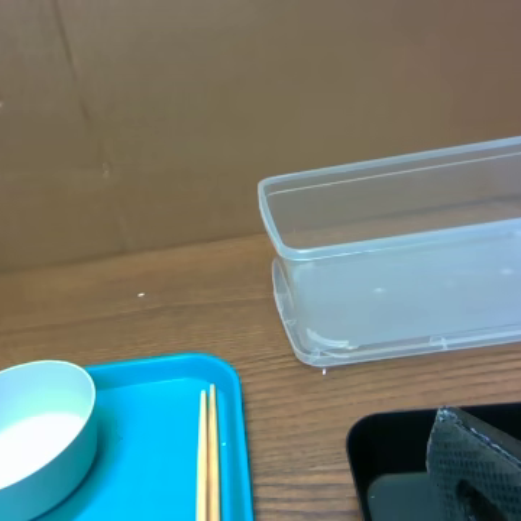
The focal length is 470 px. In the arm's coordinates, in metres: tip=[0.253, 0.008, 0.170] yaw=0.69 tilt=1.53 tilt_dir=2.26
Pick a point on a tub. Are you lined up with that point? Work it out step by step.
Tub: pixel (468, 248)
Where the gripper would land if lowered straight down: below the picture
Offset right in the picture: about 0.172 m
Offset up in the picture: about 0.230 m
Picture right, in the arm's axes = (cos(yaw), sin(yaw)) = (cos(0.69), sin(0.69)) = (0.771, 0.637)
Picture up, in the arm's axes = (-sin(yaw), cos(yaw)) = (-0.637, 0.771)
Move = offset right * picture right + offset up * picture up = 0.172 * (0.771, 0.637) + 0.230 * (-0.637, 0.771) = (-0.014, 0.287) m
Target = tip + move = (0.253, 0.008) + (-0.014, 0.287) = (0.239, 0.295) m
Length of the move = sqrt((-0.014)^2 + 0.287^2) = 0.287 m
Lined up (within 0.02 m)? 0.287 >= 0.02, so no
